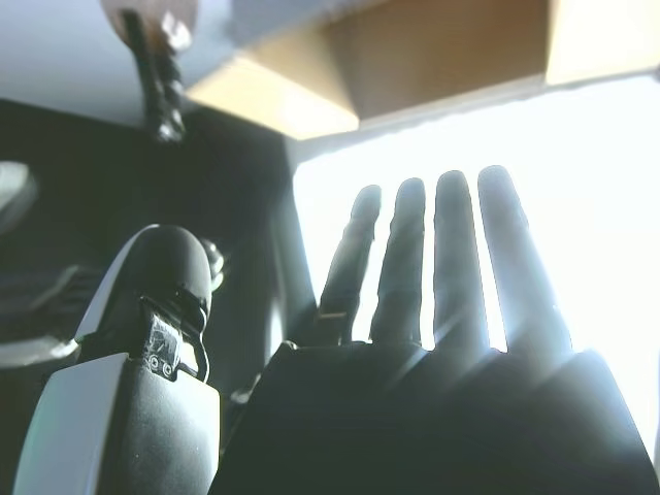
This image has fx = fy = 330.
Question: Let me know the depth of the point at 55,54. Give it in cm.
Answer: about 33.1 cm

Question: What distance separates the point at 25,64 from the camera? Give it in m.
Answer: about 0.342 m

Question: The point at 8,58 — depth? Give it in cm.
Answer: about 32.8 cm

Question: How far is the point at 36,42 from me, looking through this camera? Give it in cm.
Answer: about 31.1 cm

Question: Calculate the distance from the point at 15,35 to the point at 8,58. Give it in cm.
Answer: about 4.9 cm

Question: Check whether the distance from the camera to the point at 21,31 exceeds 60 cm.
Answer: nope

